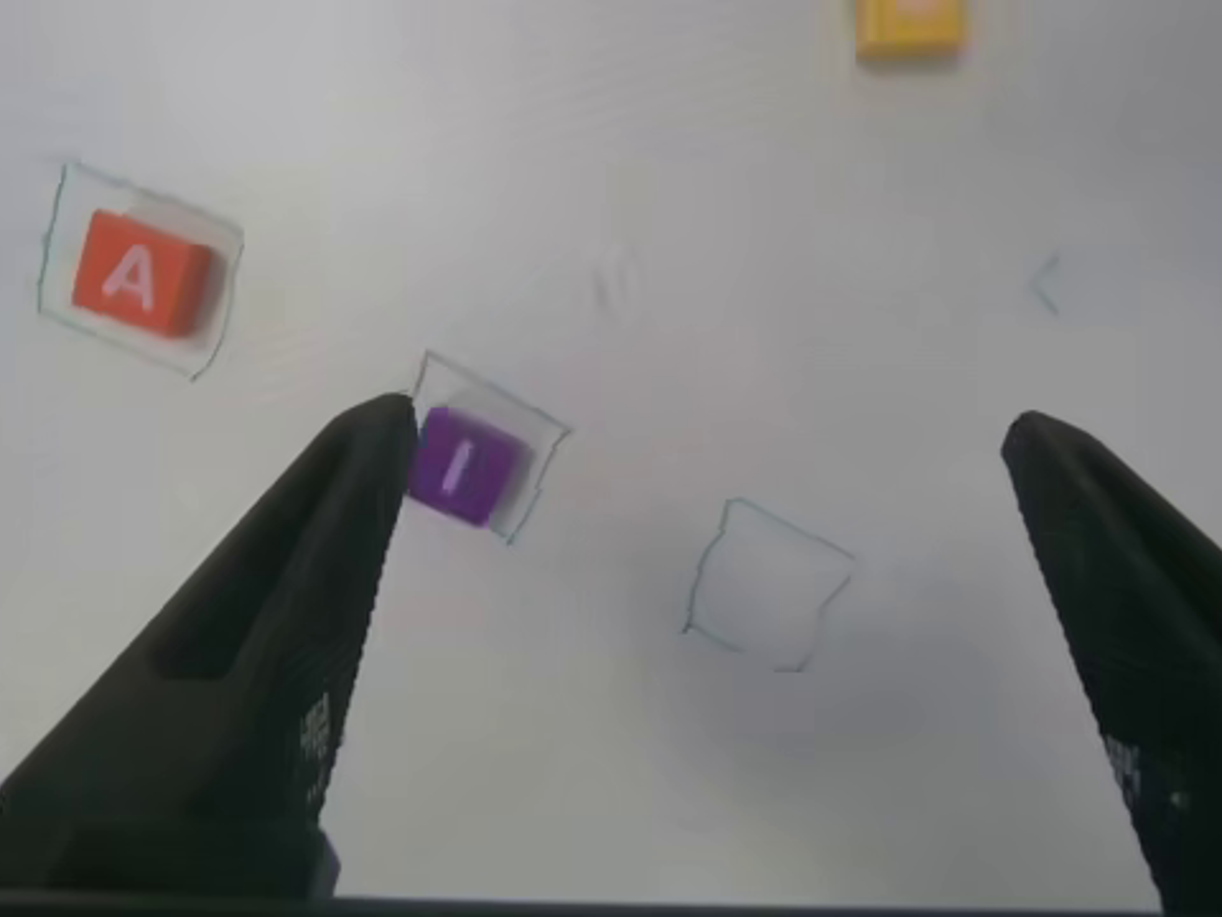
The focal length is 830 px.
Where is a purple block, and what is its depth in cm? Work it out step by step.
Location: (467, 457)
Opposite edges: (438, 510), (483, 421)
Apparent size = sqrt((483 - 438)**2 + (510 - 421)**2) = 100 px
Actual size ~ 3.1 cm
Distance = focal length * actual size / apparent size = 830 * 3.1 / 100 = 25.7 cm
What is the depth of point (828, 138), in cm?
26.4
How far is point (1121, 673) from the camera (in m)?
0.097
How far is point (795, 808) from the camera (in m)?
0.302
